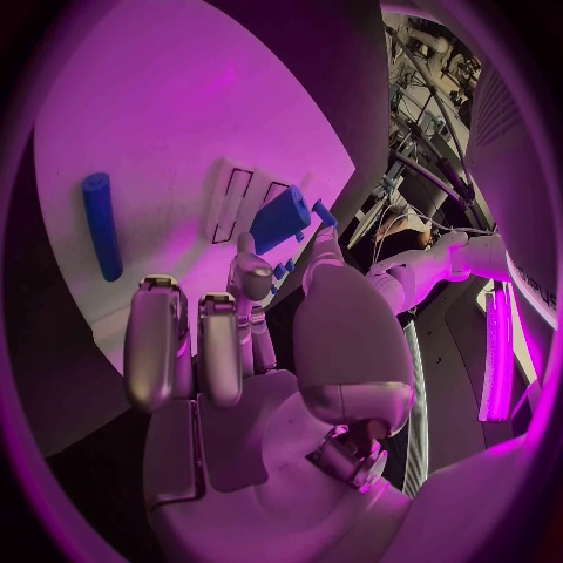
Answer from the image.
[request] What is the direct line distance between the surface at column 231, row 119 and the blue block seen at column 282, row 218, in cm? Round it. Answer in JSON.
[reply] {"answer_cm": 7}
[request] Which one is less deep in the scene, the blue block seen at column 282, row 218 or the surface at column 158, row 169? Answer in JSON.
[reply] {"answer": "surface at column 158, row 169"}
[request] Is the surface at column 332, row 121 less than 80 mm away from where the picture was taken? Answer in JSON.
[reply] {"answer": false}
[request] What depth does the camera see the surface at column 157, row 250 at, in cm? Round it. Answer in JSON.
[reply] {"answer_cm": 9}
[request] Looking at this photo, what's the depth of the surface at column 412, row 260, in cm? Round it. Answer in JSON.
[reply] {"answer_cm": 28}
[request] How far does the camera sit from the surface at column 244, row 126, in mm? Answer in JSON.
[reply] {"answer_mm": 83}
